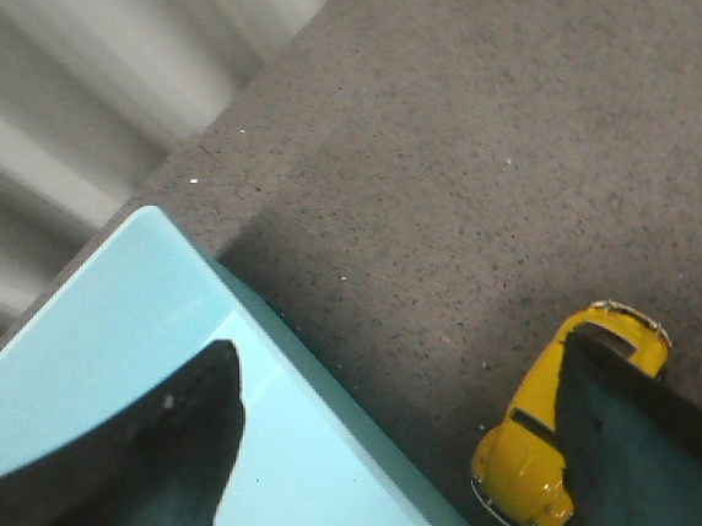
Operator: How far to the left or right of where the gripper is pointing is the car @ x=517, y=460?
a. right: 2.0 in
b. left: 2.0 in
Robot: a
Operator: How far does the hand need to go straight ahead to be even with the car @ x=517, y=460?
a. 3.8 in
b. 7.1 in
Robot: a
Operator: What vertical correction in the tool frame aligns the tool tip with the car @ x=517, y=460?
a. up: 3.7 in
b. down: 3.7 in
Robot: b
